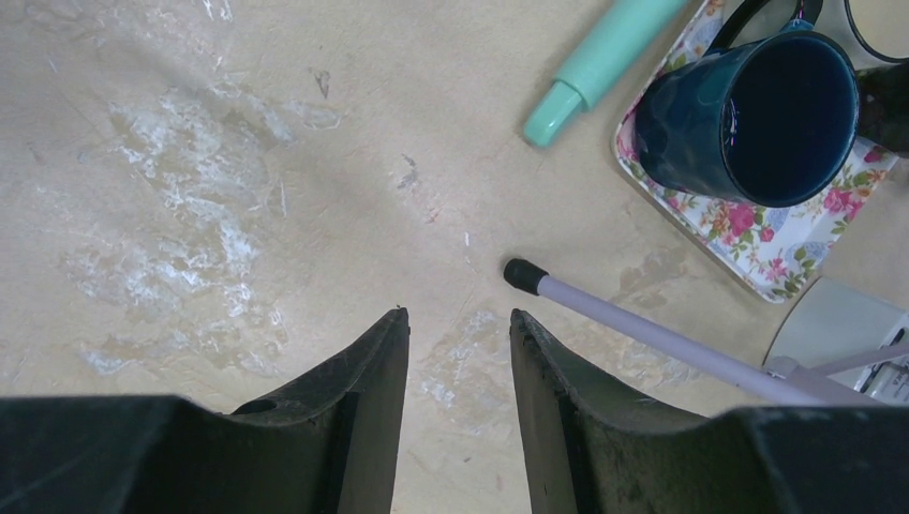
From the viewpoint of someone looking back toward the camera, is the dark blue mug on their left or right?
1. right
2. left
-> 2
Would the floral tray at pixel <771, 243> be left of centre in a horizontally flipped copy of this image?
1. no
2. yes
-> 2
